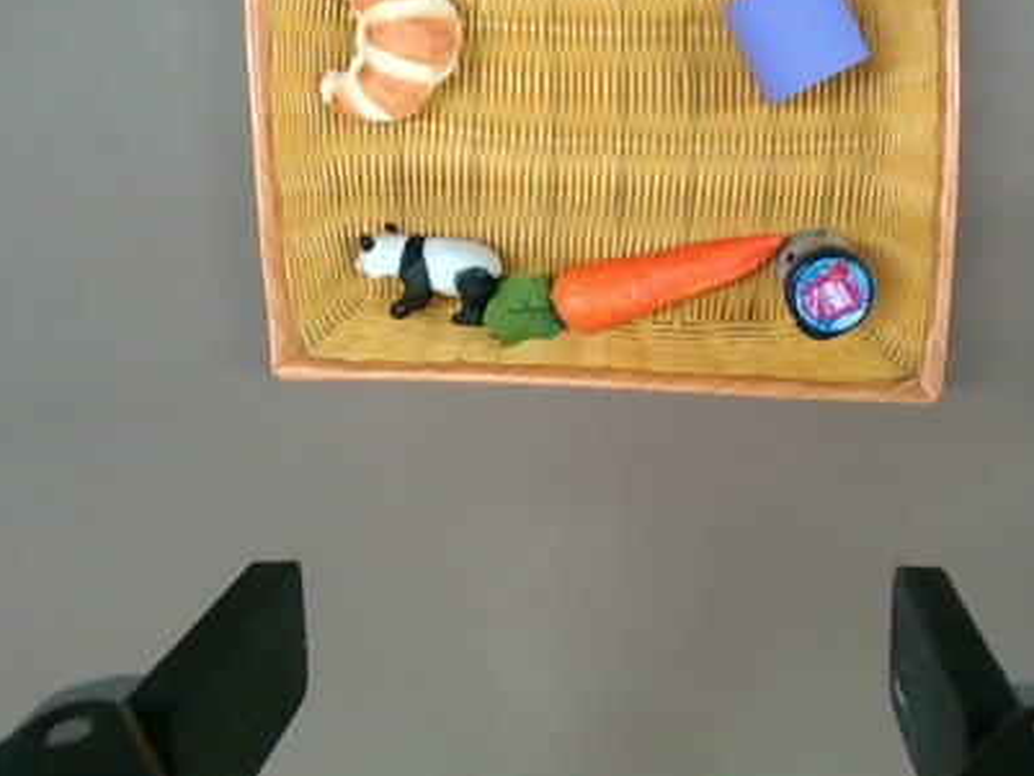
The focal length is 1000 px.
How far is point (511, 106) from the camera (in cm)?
62.2
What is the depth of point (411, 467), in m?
0.660
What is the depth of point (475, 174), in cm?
62.9
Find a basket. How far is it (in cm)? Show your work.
Position in the image: (604, 127)
Edges: (254, 134), (955, 148)
Apparent size = √((955 - 254)² + (148 - 134)²) = 701 px
Real size ≈ 39.8 cm
Depth = focal length · real size / apparent size = 1000 · 39.8 / 701 = 56.8 cm
